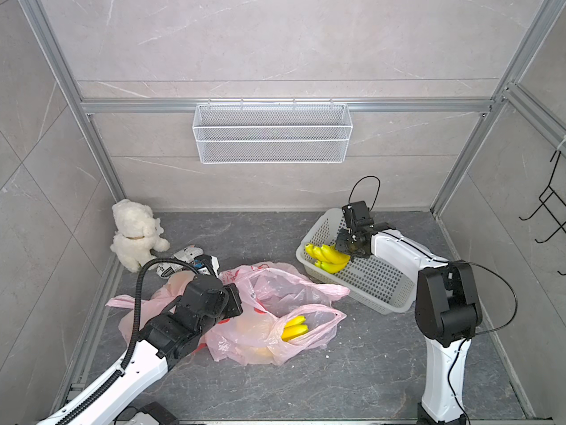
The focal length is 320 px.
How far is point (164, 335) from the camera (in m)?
0.54
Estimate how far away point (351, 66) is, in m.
0.87
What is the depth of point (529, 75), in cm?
84.9
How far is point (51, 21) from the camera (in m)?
0.79
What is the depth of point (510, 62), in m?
0.86
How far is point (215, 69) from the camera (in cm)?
87.3
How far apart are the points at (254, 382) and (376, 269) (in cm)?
52.1
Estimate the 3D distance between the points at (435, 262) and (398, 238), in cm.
11.8
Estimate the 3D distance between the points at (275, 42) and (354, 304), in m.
0.76
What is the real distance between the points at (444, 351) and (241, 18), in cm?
84.6
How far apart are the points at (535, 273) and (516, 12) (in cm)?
64.6
